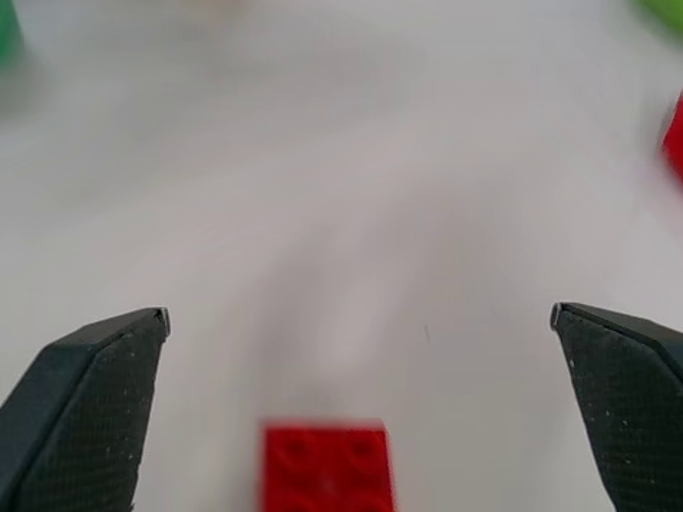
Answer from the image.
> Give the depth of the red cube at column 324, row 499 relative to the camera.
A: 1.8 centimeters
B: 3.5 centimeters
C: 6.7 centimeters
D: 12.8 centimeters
D
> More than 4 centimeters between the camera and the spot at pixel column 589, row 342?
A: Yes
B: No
A
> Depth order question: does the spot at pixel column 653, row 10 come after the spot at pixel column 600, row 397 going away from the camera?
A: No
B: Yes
B
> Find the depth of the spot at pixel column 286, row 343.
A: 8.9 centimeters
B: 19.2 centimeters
B
